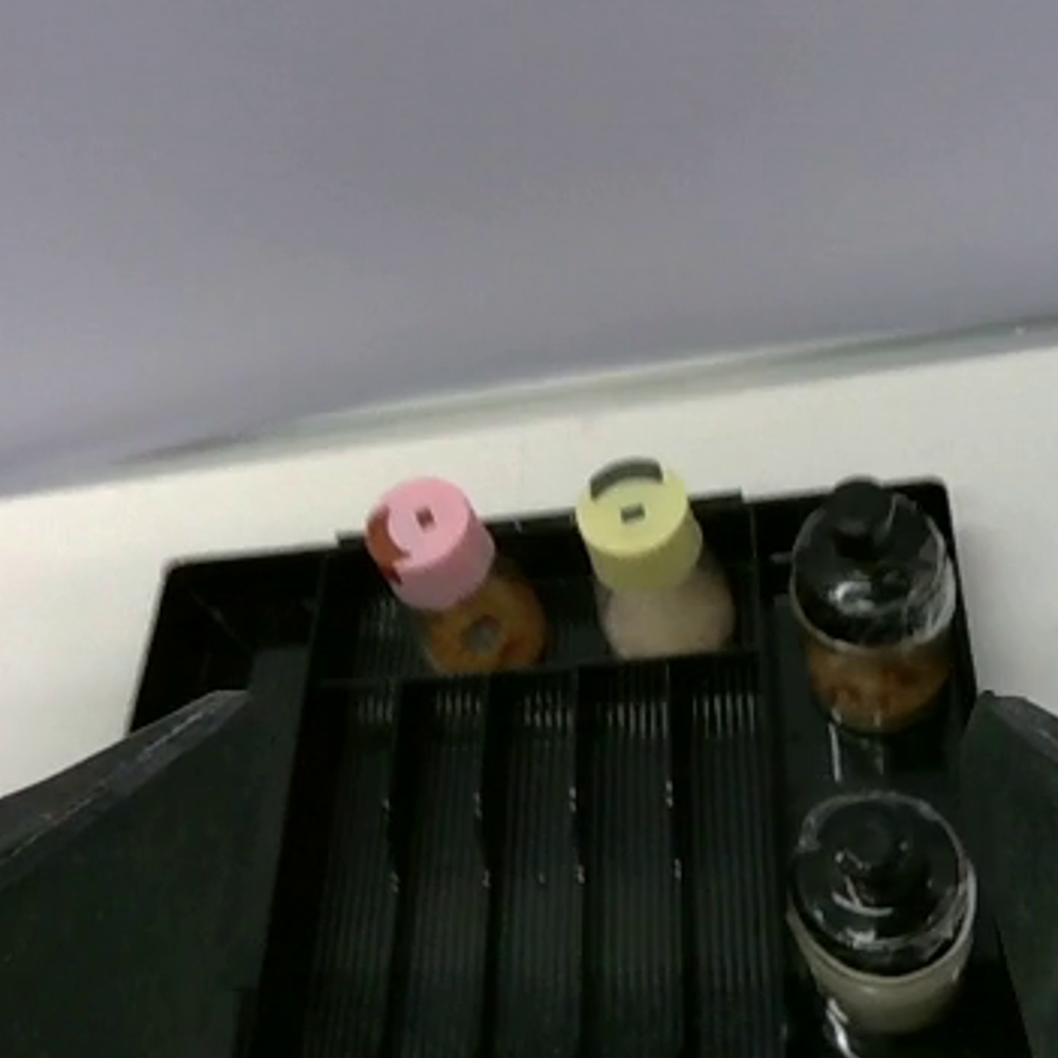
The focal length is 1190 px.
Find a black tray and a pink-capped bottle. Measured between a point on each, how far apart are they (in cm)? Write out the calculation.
Black tray: pixel (529, 1053), depth ≈ 47.9 cm
Pink-capped bottle: pixel (474, 604), depth ≈ 52.9 cm
Offset in the image plane ≈ 18.2 cm
Depth offset = 52.9 - 47.9 = 5.0 cm
Straight-line distance = sqrt(offset in the image plane^2 + depth offset^2) = sqrt(18.2^2 + 5.0^2) = 18.9 cm
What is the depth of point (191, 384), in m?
0.689
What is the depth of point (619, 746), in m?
0.543
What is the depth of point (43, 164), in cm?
55.0
